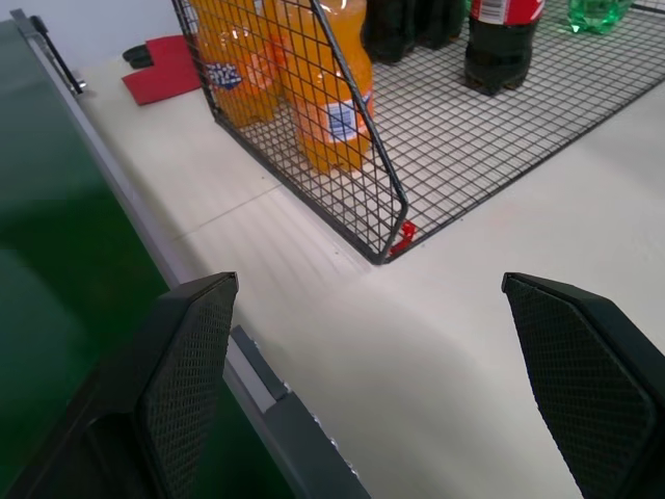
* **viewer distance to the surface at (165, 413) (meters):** 0.06
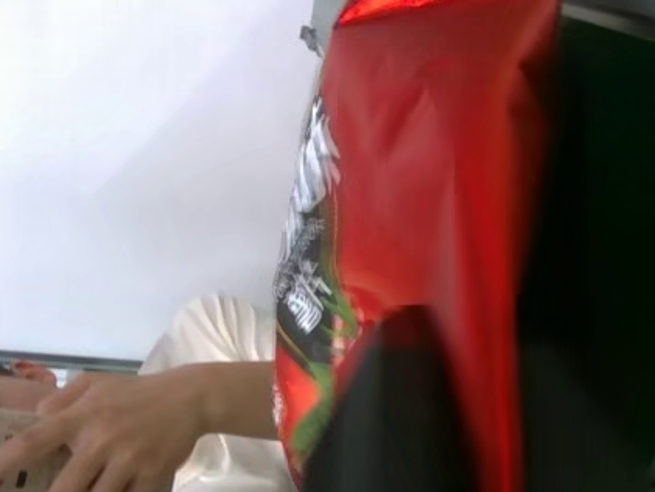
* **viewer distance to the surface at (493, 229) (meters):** 0.07
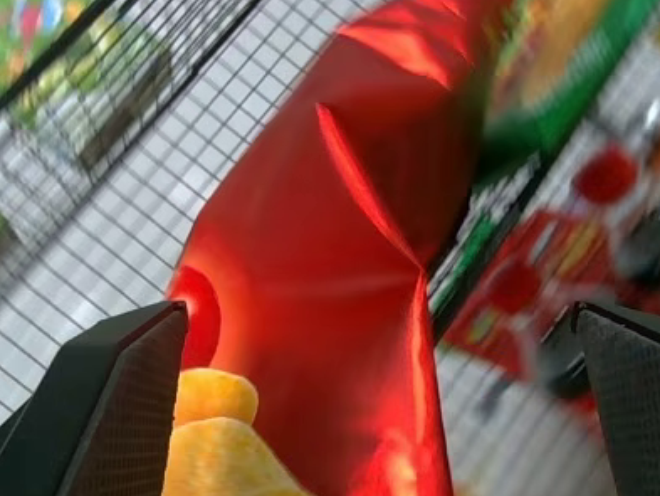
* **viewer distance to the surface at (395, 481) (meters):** 0.11
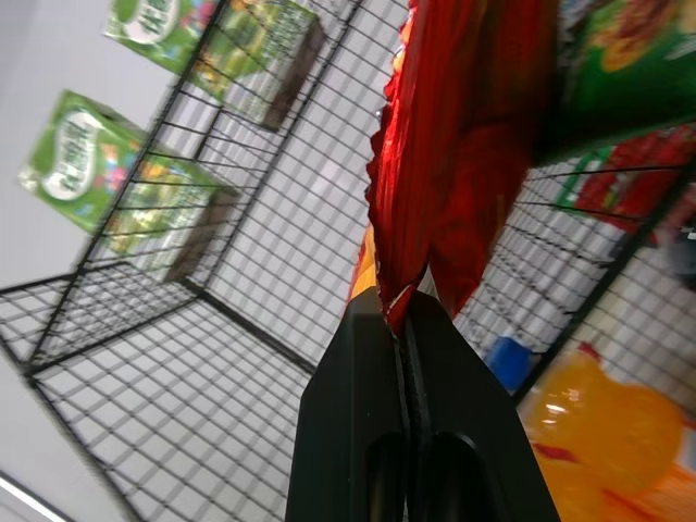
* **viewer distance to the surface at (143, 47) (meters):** 0.25
